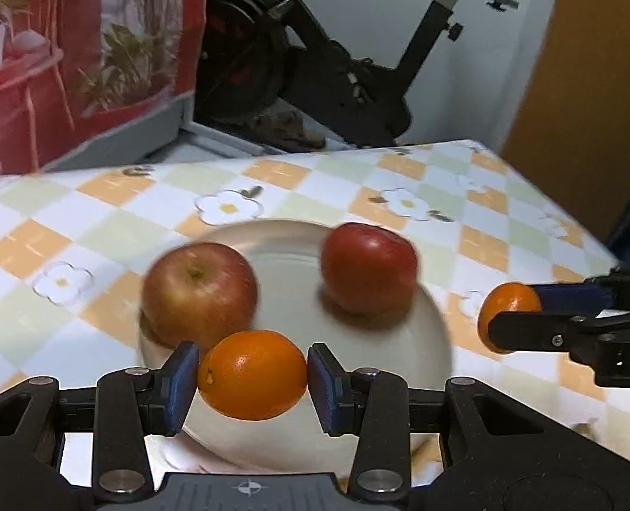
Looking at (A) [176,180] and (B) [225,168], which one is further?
(B) [225,168]

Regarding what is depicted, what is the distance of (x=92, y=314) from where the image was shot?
25.6cm

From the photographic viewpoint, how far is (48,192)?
0.338 meters

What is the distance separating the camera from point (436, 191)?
47.2 cm

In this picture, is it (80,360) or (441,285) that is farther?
(441,285)

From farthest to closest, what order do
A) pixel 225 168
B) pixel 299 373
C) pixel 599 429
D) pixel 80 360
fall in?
pixel 225 168
pixel 599 429
pixel 80 360
pixel 299 373

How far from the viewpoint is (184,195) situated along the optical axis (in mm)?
374

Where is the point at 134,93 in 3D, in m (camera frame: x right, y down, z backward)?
(-0.446, -0.412, -0.989)

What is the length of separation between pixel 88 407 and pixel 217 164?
0.365 m

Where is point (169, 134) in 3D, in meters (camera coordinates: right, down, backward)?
(-0.428, -0.363, -1.222)

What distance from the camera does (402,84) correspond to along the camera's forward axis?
1.111 meters

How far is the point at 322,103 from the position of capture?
1.254 m

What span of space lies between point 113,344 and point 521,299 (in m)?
0.234

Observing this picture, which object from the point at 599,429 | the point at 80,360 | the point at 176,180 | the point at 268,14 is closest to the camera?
the point at 80,360

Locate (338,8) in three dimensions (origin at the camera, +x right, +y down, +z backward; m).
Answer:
(0.102, -0.811, -1.287)

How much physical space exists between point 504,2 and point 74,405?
119.1 cm

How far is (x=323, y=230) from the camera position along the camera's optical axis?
13.07 inches

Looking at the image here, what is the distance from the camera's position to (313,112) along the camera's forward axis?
4.222 feet

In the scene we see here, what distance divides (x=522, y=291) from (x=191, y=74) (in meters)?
1.205

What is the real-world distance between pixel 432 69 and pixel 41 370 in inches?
55.22

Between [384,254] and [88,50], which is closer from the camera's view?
[384,254]

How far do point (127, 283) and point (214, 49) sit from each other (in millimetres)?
1151

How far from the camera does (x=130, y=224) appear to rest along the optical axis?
330 mm
